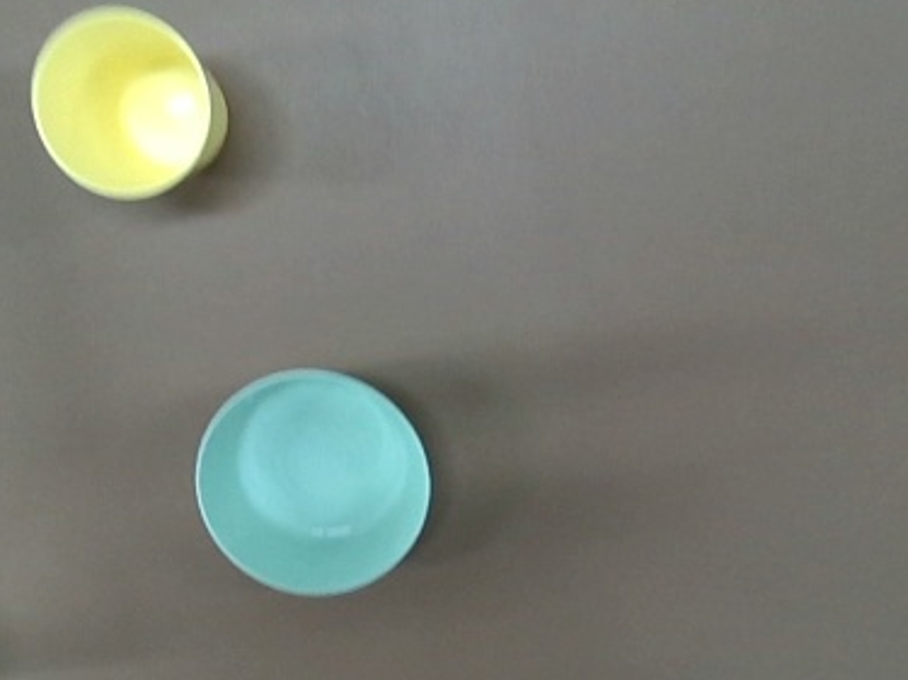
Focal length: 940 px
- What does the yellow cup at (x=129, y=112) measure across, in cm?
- 8.6 cm
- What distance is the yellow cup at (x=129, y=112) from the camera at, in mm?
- 469 mm
